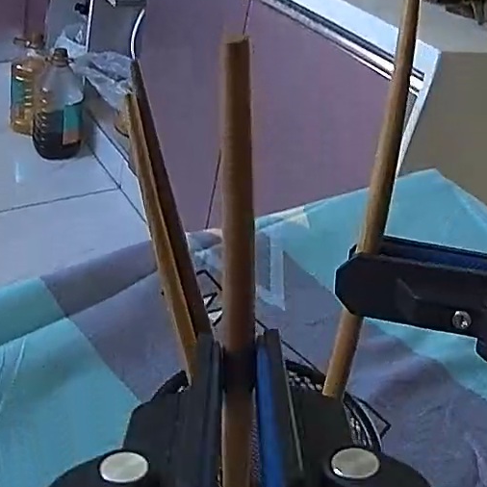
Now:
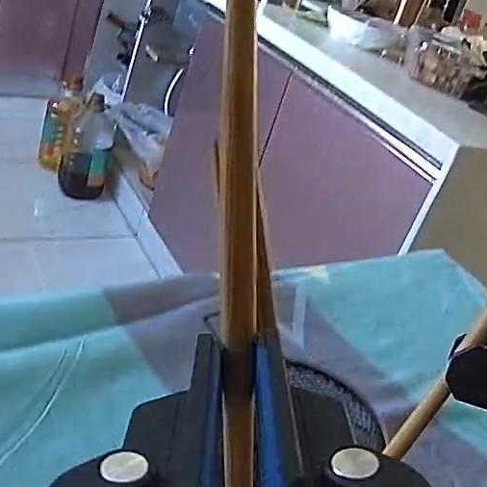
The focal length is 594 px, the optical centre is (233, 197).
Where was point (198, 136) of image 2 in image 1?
[164, 70]
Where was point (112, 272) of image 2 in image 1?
[96, 234]
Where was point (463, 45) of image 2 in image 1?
out of view
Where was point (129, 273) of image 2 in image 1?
[117, 228]
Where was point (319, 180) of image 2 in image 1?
[295, 106]
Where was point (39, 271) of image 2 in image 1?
[26, 241]
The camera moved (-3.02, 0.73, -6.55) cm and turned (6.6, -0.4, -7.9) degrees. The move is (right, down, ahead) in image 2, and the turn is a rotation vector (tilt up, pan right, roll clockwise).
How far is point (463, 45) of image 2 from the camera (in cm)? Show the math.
Same point in image 1: out of view, so can't triangulate
Depth ≈ 112.2 cm
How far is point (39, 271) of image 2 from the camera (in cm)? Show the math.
Same point in image 1: (26, 241)
Lens distortion: too large to triangulate
Depth ≈ 152.1 cm
